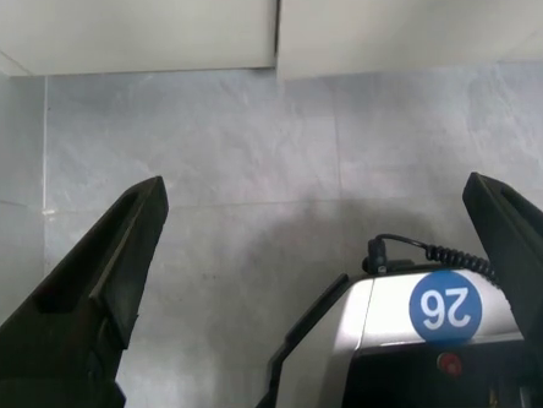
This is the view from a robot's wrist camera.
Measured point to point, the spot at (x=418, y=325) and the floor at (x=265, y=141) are 43 centimeters apart.
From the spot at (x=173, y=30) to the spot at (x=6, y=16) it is 20 centimeters.
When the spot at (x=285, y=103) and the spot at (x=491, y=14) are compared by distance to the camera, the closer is the spot at (x=491, y=14).
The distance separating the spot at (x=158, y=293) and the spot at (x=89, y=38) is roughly 43 centimeters.
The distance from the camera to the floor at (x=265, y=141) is 77 centimeters.
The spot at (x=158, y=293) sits 73 centimeters from the camera.
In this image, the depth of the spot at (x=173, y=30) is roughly 54 centimeters.
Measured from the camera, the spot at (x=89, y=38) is 56 centimeters away.
